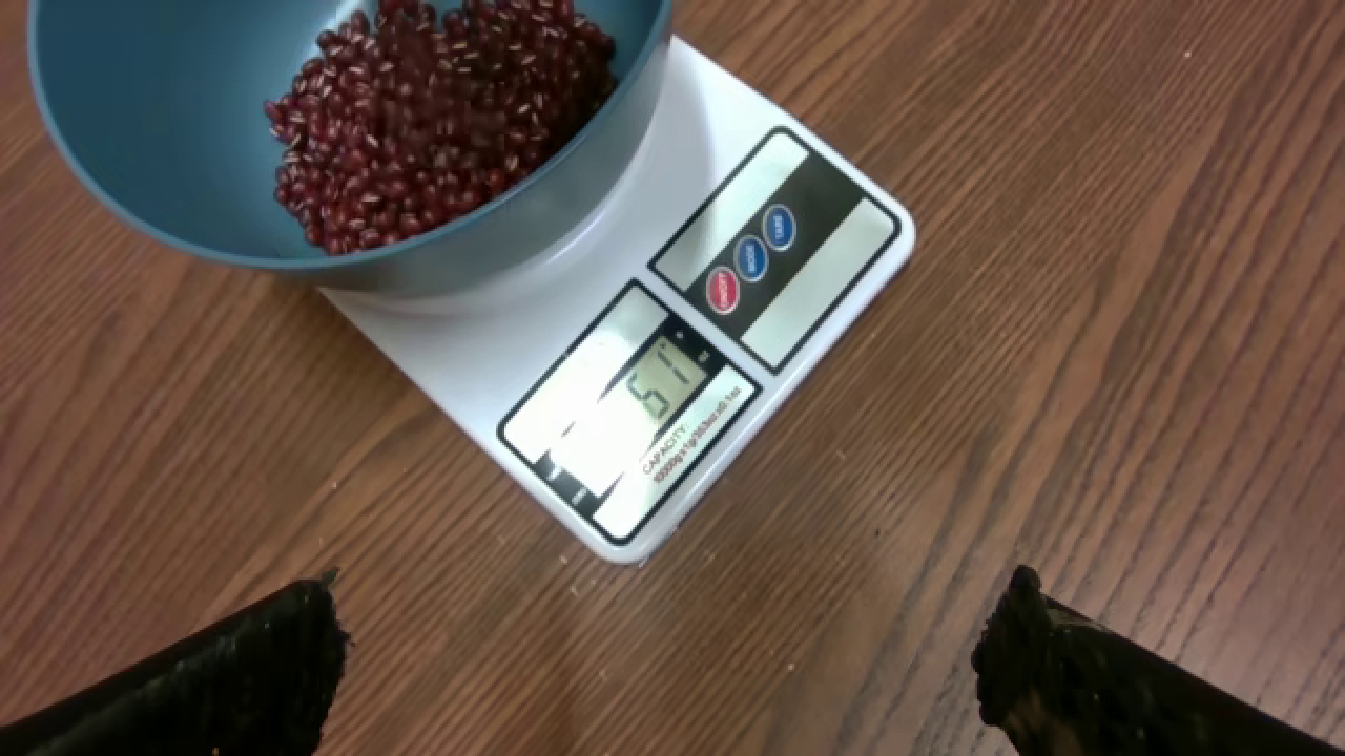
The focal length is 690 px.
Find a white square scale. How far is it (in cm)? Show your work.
Location: (614, 364)
Opposite edges: (474, 439), (779, 109)
Span in pixels = √((779 − 474)² + (439 − 109)²) = 449 px
Real span ≈ 15.1 cm
Depth = focal length × real span / span in pixels = 690 × 15.1 / 449 = 23.2 cm
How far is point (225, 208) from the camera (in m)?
0.196
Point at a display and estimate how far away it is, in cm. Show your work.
Location: (604, 442)
Opposite edges: (573, 476), (686, 357)
Span in pixels = √((686 − 573)² + (476 − 357)²) = 164 px
Real span ≈ 5.2 cm
Depth = focal length × real span / span in pixels = 690 × 5.2 / 164 = 21.9 cm
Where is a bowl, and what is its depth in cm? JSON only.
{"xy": [156, 72], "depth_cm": 19.7}
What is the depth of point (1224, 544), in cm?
20.9
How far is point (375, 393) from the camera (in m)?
0.247
